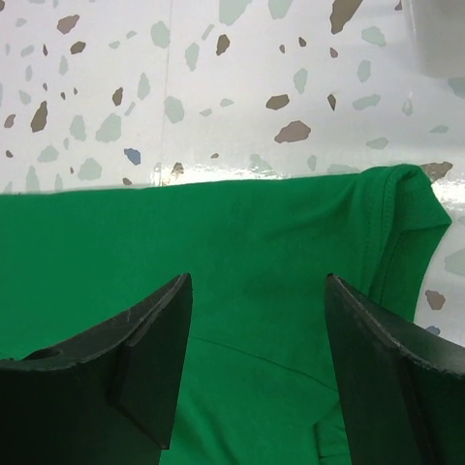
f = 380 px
### What is the lateral distance, with direction, from the gripper tips to the green t-shirt seen at (43, 266), in cm?
Left by 15.9 cm

### How far forward along the gripper's pointing direction does the green t-shirt seen at (43, 266) sit relative to the gripper's fingertips, in cm?
8.0 cm

